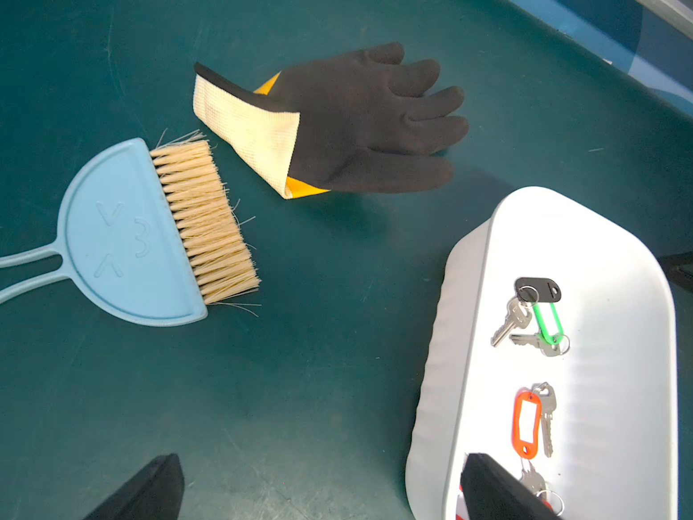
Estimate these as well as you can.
Q: Would shoving the white storage box seen at (x=611, y=468) leftward bring it closer to the middle of the picture?
A: Yes
Q: Would the white storage box seen at (x=611, y=468) have to move leftward in the picture to reach its centre?
A: Yes
